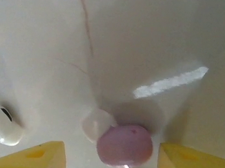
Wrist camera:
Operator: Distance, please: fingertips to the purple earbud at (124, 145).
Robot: Close to 0.9cm.
